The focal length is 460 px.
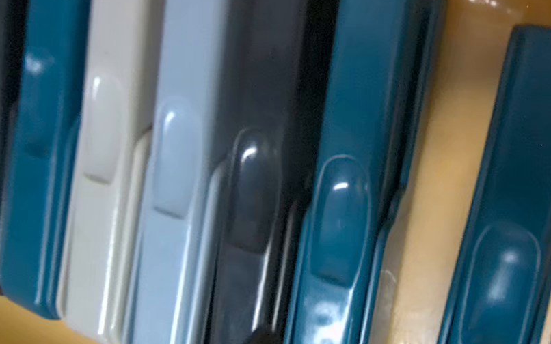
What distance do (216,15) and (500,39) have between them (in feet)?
0.286

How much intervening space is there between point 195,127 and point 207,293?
5.0 centimetres

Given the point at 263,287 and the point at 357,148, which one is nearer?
the point at 357,148

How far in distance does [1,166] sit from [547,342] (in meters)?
0.200

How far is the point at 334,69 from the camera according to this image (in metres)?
0.125

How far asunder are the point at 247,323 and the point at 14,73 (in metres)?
0.116

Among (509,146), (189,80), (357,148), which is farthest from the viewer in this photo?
(189,80)

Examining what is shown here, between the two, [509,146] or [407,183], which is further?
[407,183]

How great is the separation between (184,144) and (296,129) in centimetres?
3.7

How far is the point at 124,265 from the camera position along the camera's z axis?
0.179 meters

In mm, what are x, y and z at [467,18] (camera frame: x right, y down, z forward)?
(61, -46, 135)

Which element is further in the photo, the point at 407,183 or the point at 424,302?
the point at 424,302

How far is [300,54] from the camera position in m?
0.129

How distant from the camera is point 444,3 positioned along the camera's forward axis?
0.426ft

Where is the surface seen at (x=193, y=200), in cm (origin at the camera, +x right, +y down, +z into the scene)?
(-2.3, 0.7, 15.8)

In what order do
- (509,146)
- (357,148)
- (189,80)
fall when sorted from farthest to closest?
(189,80), (357,148), (509,146)

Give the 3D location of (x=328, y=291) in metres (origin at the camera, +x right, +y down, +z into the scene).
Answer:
(0.016, 0.032, 0.140)

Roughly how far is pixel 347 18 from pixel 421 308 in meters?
0.101

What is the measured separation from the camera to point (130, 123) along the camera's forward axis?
16.5 cm

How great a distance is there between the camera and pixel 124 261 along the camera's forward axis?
179 mm

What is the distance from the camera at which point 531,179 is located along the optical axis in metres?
0.105

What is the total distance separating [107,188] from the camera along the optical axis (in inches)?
6.85

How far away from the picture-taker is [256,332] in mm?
103
